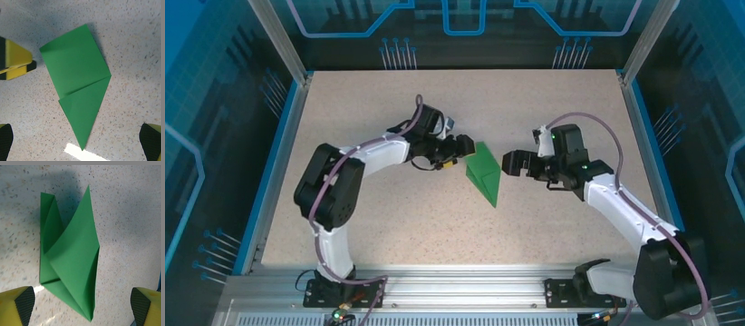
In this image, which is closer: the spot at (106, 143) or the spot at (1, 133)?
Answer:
The spot at (1, 133).
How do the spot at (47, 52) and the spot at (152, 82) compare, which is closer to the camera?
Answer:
The spot at (152, 82).
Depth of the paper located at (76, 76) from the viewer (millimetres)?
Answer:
231 millimetres.
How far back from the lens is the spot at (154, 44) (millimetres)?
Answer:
195 millimetres.
